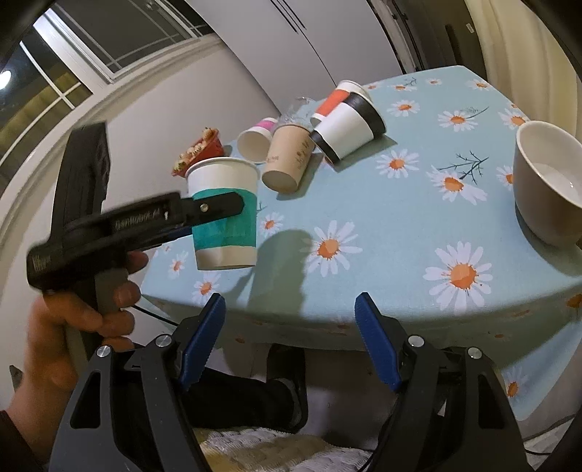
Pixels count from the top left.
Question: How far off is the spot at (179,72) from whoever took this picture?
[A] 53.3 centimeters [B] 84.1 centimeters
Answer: [B]

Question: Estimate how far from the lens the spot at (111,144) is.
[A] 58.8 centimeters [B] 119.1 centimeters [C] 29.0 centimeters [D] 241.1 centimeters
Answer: [A]

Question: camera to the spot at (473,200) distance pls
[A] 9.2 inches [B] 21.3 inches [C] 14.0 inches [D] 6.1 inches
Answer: [D]

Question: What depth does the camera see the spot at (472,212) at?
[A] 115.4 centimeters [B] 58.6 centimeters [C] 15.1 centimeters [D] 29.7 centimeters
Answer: [C]

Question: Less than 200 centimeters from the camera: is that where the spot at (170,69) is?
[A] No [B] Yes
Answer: [B]

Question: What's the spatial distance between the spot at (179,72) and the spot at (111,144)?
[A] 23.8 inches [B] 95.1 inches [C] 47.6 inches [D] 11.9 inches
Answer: [A]

